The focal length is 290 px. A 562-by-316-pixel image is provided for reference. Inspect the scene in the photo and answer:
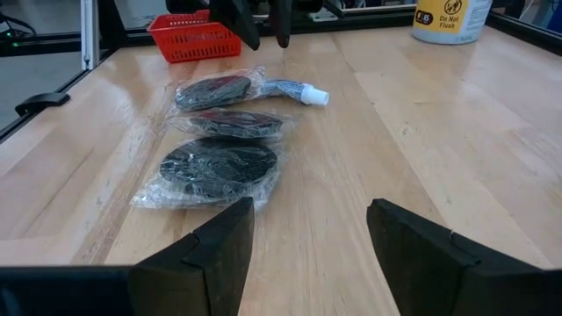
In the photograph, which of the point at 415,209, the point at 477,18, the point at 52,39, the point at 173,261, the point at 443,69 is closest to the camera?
the point at 173,261

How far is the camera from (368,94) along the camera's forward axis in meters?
0.358

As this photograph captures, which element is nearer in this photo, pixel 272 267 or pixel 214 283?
pixel 214 283

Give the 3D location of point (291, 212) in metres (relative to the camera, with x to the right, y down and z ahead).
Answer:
(0.008, 0.040, 0.218)

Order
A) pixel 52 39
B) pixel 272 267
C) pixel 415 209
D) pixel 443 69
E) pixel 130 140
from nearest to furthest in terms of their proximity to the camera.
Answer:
pixel 272 267 → pixel 415 209 → pixel 130 140 → pixel 443 69 → pixel 52 39

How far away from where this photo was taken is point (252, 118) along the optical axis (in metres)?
0.284

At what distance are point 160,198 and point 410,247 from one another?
18.3cm

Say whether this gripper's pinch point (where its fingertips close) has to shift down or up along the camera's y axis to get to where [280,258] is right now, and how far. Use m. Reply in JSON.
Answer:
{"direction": "down", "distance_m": 0.046}

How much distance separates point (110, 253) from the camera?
0.199m

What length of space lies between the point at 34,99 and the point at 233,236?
17.92 inches

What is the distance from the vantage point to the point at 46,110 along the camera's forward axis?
376 millimetres

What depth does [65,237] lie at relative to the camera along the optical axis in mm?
211

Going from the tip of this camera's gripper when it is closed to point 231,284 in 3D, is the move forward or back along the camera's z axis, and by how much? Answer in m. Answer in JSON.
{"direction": "back", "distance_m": 0.032}

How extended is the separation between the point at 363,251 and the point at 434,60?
1.203 ft

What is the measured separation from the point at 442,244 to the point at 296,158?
7.98 inches

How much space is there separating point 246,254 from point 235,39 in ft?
1.471

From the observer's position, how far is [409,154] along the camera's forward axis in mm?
263

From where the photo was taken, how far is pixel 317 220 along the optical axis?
21.1 centimetres

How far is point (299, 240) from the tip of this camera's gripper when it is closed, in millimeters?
96

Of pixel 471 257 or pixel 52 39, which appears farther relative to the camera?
pixel 52 39

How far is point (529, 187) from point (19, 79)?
27.26 inches

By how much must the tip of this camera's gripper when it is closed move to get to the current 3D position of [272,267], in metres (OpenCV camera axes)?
(-0.016, 0.050, 0.075)

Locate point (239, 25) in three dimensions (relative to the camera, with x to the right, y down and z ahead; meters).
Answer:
(-0.040, -0.126, 0.269)

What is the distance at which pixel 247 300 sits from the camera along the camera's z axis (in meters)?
0.169

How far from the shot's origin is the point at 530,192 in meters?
0.220

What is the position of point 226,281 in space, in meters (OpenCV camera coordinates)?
(-0.014, 0.031, 0.074)

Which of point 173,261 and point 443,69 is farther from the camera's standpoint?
point 443,69
